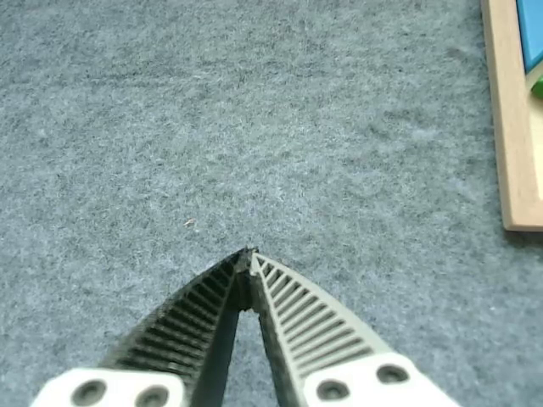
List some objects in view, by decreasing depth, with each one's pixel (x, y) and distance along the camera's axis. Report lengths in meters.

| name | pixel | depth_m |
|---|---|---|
| blue block | [530, 12] | 0.154 |
| green block | [537, 90] | 0.148 |
| wooden tray | [517, 114] | 0.144 |

